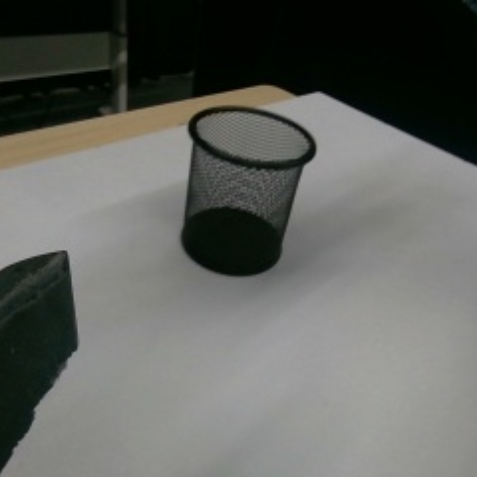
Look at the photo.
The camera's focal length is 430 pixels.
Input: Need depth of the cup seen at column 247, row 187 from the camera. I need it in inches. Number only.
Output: 11.3
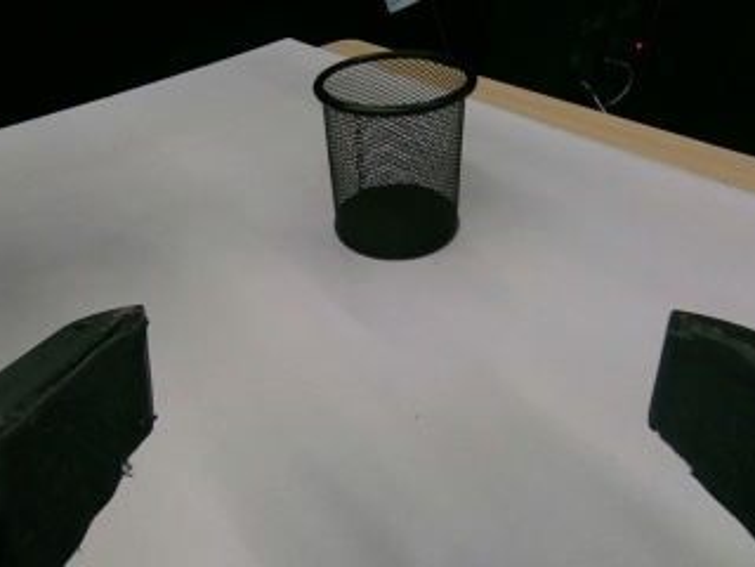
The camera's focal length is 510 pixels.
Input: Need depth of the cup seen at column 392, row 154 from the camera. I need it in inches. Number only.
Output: 10.8
